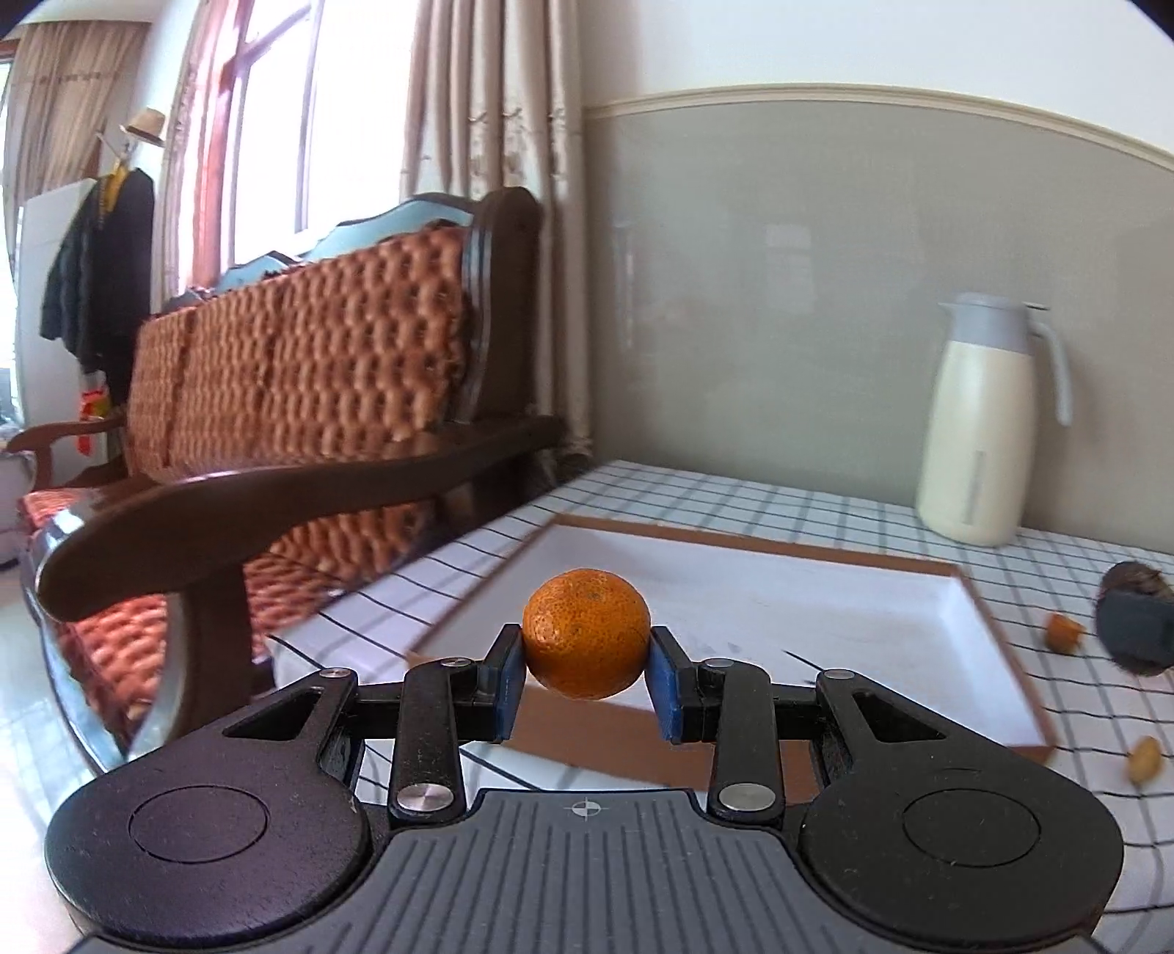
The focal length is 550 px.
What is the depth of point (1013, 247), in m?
0.481
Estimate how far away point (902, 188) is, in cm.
53.5
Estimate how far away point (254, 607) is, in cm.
64.4
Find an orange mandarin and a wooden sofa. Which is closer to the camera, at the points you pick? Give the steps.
Orange mandarin: pixel (585, 633), depth ≈ 13.5 cm
Wooden sofa: pixel (309, 412), depth ≈ 81.3 cm
Compare the depths: 13.5 < 81.3
Closer: orange mandarin
